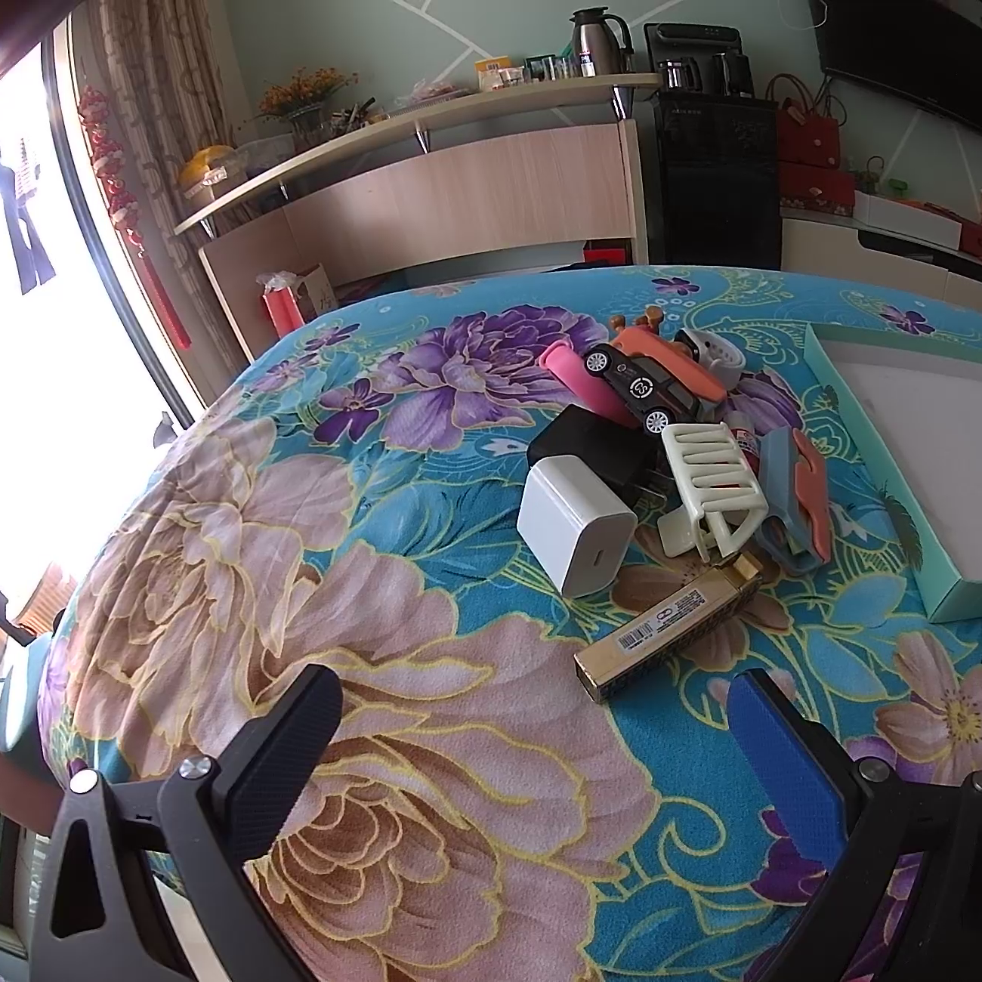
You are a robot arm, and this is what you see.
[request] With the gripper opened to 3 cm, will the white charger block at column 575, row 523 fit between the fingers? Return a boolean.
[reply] False
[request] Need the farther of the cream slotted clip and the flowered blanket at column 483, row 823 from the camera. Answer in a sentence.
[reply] The cream slotted clip is more distant.
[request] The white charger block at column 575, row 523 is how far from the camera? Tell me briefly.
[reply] Roughly 16.5 cm from the viewpoint.
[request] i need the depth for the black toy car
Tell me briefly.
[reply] 19.3 cm, roughly.
